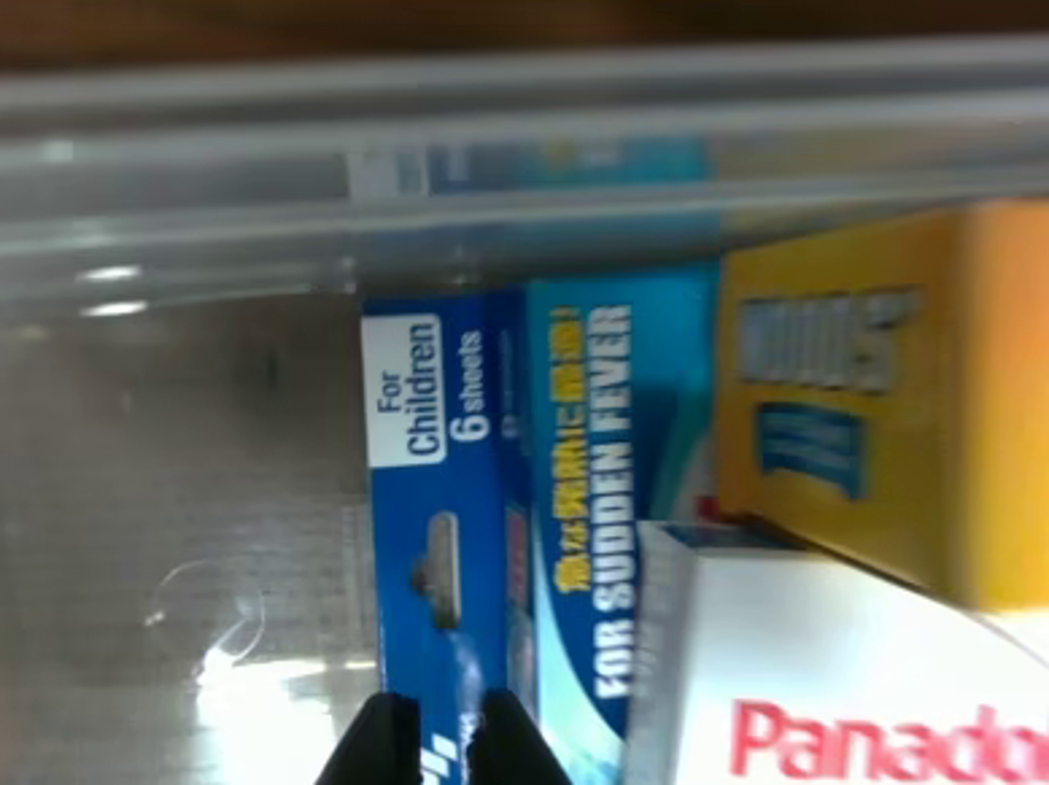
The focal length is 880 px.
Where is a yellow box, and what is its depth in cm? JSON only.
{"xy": [996, 360], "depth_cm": 8.2}
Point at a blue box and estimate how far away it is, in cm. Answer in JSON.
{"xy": [432, 360], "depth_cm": 15.2}
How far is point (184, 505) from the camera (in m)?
0.157
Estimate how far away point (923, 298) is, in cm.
8.7
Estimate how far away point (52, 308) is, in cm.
15.0
